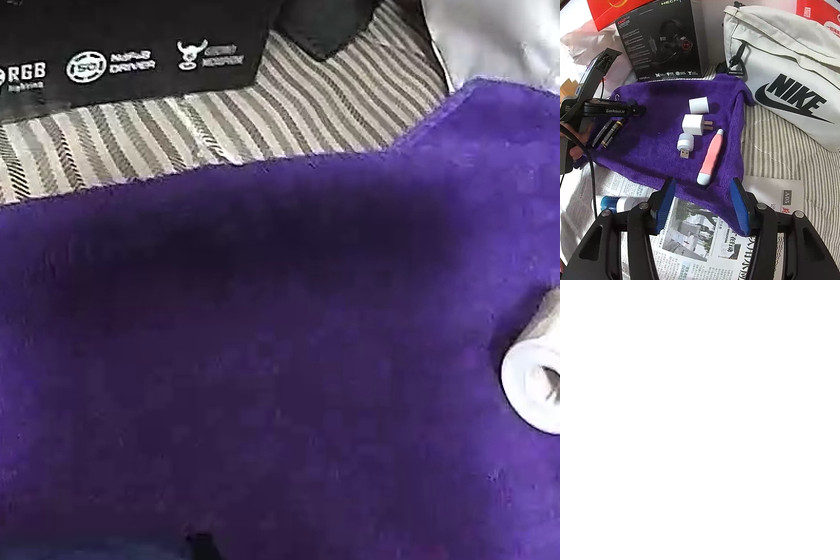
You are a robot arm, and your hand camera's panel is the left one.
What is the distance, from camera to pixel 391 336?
0.171m

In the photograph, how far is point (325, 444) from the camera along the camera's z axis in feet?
0.484

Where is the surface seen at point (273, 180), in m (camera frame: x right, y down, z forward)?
(-0.001, -0.022, 0.146)

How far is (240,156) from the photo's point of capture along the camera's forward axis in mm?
206

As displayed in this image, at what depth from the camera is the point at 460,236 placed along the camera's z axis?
18.3cm

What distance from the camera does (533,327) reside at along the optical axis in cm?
16.9

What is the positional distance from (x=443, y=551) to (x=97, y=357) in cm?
9.3

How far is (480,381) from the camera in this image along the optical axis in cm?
17.4

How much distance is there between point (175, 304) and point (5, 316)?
3.9cm

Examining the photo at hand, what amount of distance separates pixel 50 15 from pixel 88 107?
4.0cm

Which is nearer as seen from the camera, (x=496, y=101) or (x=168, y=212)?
(x=168, y=212)

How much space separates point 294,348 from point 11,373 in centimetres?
6.7

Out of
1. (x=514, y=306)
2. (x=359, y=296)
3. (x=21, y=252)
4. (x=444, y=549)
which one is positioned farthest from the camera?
(x=514, y=306)

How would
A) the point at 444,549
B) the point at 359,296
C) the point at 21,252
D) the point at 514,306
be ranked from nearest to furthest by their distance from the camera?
the point at 21,252, the point at 444,549, the point at 359,296, the point at 514,306

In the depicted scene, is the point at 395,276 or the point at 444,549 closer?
the point at 444,549

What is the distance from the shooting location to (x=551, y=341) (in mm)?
160

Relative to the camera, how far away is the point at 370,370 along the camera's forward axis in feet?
0.535

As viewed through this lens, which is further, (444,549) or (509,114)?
(509,114)

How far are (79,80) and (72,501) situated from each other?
0.126m

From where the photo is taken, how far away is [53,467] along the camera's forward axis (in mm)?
123

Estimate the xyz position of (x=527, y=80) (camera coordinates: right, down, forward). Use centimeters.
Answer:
(9.3, -7.2, 21.4)

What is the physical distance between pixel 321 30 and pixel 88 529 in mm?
213

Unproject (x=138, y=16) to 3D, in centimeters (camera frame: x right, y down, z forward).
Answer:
(-3.6, -7.8, 17.7)
